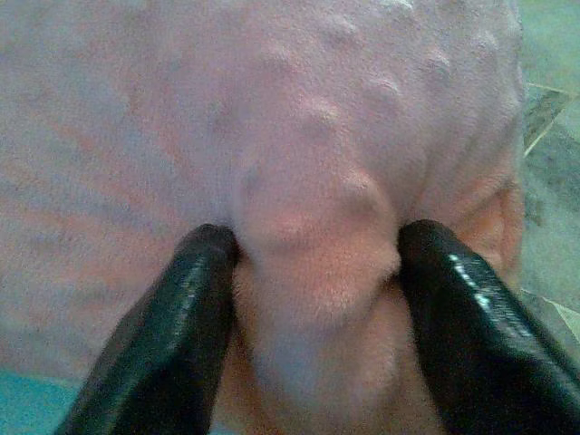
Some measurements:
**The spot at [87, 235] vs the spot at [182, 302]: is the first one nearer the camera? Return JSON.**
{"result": false}

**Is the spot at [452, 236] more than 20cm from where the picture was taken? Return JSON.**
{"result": false}

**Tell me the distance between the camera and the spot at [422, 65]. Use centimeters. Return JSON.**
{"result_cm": 9.0}

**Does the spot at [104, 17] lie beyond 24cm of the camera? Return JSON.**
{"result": false}

